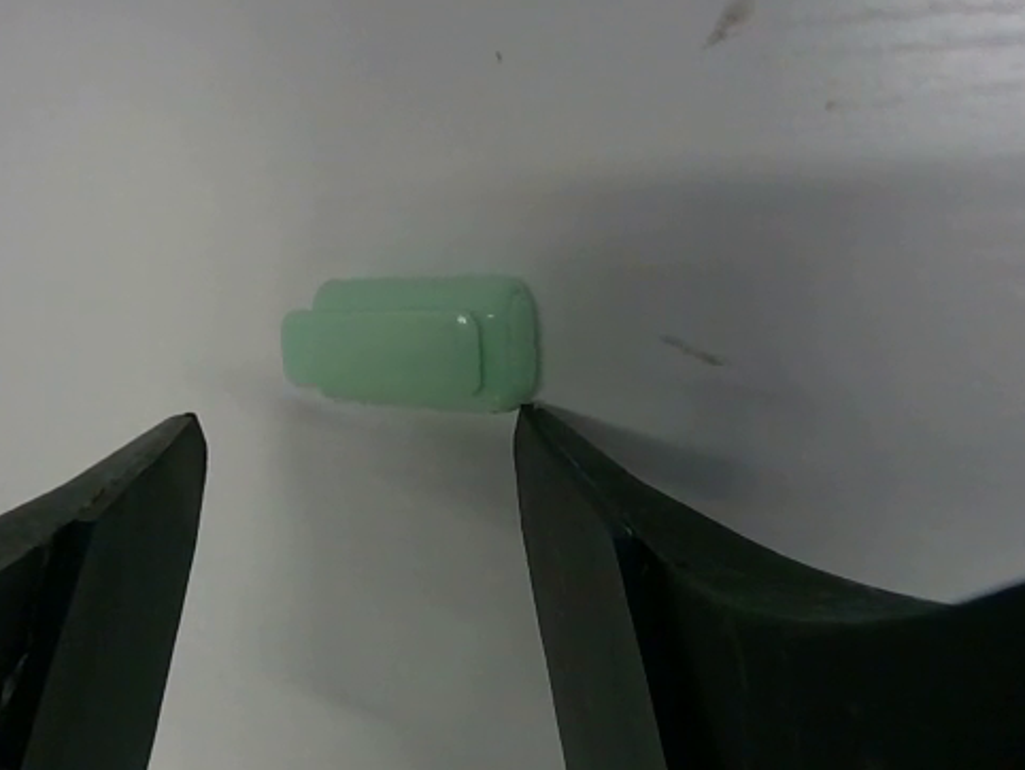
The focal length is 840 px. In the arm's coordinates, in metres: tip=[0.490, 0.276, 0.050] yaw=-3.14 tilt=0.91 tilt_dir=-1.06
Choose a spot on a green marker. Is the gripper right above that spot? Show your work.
Green marker: at (443, 345)
Spot straight below the gripper: (408, 411)
Gap right in the picture ≈ 0.014 m
Gap up in the picture ≈ 0.016 m
Picture right, in the arm's axes = (cos(yaw), sin(yaw)) = (cos(-3.14), sin(-3.14)) = (-1.000, -0.002)
Picture up, in the arm's axes = (-sin(yaw), cos(yaw)) = (0.002, -1.000)
Move = gap right × picture right + gap up × picture up = 0.014 × (-1.000, -0.002) + 0.016 × (0.002, -1.000) = (-0.014, -0.016) m
New position = tip + move = (0.490, 0.276) + (-0.014, -0.016) = (0.476, 0.260) m
Length of the move = √((-0.014)² + (-0.016)²) = 0.021 m
Lined up (within 0.02 m)? 0.021 ≥ 0.02, so no
